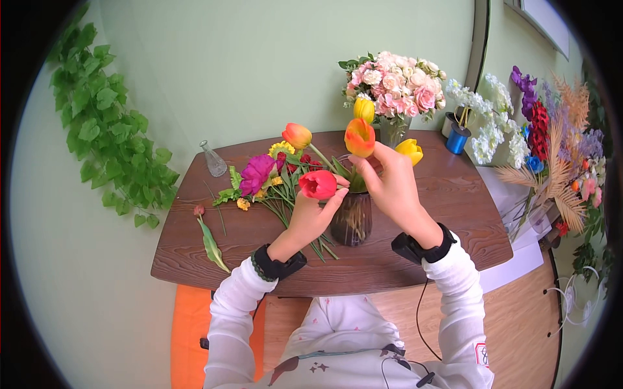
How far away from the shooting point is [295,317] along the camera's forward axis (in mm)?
1056

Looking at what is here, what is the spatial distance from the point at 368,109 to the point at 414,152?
0.12m

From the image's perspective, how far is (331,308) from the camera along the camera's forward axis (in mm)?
547

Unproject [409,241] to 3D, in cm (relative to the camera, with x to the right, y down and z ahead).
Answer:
(14.7, 5.9, 28.5)

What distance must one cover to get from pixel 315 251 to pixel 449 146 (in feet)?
2.13

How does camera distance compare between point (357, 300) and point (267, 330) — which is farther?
point (267, 330)

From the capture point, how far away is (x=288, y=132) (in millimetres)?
287

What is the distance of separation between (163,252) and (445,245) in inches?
30.23

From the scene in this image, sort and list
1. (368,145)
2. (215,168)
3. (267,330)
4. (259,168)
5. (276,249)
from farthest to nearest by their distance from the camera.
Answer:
(267,330), (215,168), (259,168), (276,249), (368,145)

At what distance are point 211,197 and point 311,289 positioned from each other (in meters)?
0.46

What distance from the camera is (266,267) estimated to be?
30.3 centimetres

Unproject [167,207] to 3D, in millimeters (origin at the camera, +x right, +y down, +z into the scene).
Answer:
(-635, 16, 683)

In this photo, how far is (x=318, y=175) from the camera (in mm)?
223

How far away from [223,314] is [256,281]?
0.09m

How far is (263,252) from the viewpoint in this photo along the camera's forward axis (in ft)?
1.02

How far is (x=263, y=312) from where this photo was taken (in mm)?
1035

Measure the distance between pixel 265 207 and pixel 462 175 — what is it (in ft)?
2.19

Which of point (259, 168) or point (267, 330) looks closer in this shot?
point (259, 168)

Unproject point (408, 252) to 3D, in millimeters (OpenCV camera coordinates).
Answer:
(147, 77, 281)

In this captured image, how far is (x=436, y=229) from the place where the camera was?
23.7 centimetres

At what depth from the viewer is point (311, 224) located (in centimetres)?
29.0

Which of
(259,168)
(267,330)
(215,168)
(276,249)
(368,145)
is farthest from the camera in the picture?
(267,330)

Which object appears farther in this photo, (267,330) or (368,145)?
(267,330)
